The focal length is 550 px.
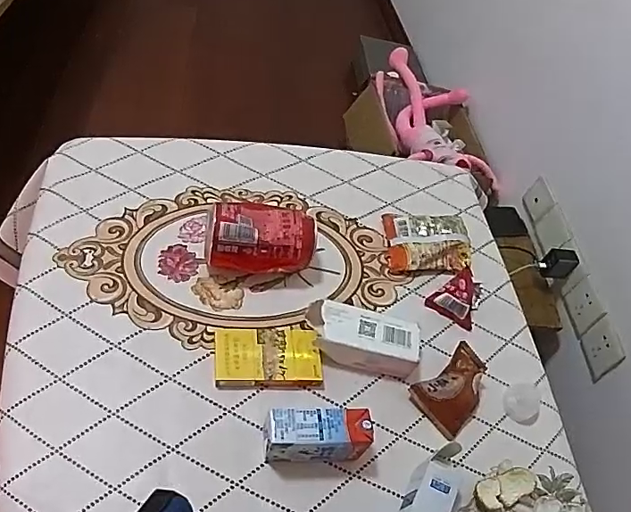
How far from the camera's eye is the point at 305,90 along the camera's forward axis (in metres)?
1.581

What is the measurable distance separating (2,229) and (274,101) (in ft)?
3.234

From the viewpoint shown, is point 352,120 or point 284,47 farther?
point 284,47

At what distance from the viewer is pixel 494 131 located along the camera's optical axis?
1249 millimetres

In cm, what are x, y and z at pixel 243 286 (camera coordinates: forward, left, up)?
(55.4, 7.4, -3.0)

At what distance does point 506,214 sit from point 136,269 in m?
0.794

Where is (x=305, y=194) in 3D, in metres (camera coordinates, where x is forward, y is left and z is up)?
(0.658, 0.013, 0.074)

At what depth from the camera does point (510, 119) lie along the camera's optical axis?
119.2cm

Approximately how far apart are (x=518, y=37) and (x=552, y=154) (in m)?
0.342

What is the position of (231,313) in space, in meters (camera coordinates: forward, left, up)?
(0.531, 0.083, -0.054)

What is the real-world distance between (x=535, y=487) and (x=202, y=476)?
1.050 ft

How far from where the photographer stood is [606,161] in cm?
88.7

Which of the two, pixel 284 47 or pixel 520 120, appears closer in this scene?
pixel 520 120

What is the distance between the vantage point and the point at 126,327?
495mm

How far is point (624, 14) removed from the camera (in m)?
0.838

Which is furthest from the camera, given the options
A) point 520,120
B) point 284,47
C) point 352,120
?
point 284,47

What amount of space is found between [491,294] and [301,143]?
89.7 cm

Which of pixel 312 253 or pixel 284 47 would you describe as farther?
pixel 284 47

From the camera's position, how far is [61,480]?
39.2cm

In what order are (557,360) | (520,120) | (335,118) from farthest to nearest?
(335,118), (520,120), (557,360)

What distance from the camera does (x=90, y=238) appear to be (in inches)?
21.65

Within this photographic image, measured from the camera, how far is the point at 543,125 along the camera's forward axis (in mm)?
1068

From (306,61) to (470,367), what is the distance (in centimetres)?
140.1
